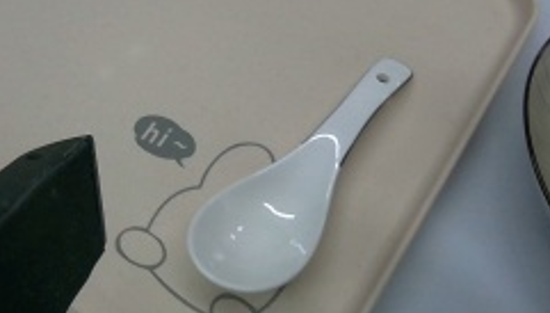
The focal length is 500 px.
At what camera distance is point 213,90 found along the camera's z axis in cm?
23.0

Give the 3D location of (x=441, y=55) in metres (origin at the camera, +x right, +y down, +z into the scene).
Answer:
(0.081, -0.049, 0.234)

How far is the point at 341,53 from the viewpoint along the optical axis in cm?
23.8

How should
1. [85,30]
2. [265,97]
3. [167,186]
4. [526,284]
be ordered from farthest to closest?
[85,30]
[265,97]
[167,186]
[526,284]

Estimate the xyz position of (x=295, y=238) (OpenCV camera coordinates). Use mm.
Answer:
(8, 29, 180)

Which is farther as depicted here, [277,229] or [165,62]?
[165,62]

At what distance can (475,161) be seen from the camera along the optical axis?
0.679 feet

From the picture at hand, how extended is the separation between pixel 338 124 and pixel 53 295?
0.15 m

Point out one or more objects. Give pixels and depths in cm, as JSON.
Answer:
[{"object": "glossy spoon", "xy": [286, 199], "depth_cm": 18.9}]

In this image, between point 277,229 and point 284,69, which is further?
point 284,69

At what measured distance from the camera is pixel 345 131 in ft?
0.68

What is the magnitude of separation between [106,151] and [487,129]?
6.57 inches

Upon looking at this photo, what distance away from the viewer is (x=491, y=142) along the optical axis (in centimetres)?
21.1

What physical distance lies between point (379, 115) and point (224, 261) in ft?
0.31

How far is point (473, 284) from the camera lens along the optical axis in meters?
0.18

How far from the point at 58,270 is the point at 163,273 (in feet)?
0.36

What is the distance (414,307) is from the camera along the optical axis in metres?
0.18

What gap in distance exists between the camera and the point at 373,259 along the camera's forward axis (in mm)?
186
